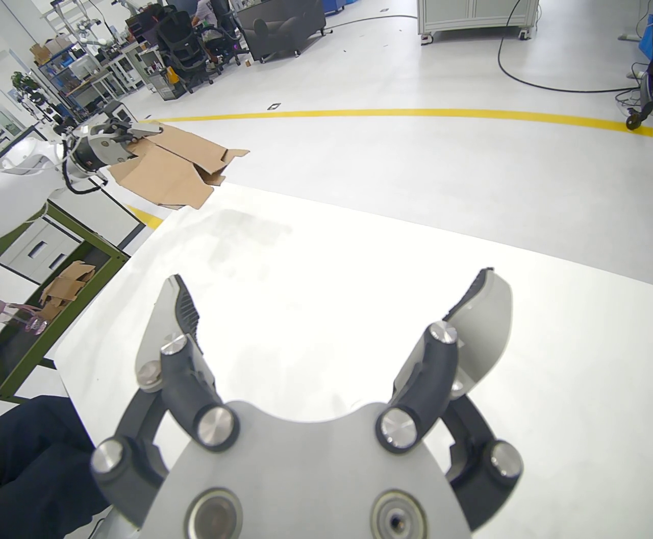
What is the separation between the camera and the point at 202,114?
2.811 metres

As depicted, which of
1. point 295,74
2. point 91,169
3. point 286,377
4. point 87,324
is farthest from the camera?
point 295,74

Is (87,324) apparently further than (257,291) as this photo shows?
Yes

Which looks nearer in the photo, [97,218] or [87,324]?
[87,324]

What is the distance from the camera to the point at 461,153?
4.335 ft

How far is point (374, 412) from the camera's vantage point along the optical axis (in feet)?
0.201

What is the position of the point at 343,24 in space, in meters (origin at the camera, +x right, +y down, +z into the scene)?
(0.433, -3.451, 3.440)

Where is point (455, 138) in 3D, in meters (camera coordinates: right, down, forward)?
(0.844, -0.706, 1.406)

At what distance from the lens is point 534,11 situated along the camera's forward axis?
1.696 meters

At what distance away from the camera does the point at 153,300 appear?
51.4 cm

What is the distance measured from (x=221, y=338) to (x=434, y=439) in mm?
345

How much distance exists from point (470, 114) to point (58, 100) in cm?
598.1

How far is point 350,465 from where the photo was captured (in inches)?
2.05

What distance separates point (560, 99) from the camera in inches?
52.43

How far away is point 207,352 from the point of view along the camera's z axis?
0.412m

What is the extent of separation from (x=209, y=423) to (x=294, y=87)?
10.140 ft

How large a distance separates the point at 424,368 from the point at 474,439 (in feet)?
0.104

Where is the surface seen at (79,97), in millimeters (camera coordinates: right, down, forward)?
(-4081, -2738, 3895)

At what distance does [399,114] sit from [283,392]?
195.6cm

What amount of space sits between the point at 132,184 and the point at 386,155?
1.446 metres

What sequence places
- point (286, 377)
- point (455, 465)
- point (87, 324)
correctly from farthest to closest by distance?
point (87, 324) → point (286, 377) → point (455, 465)

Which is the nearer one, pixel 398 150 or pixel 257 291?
pixel 257 291

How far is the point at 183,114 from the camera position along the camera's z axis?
3.010 m
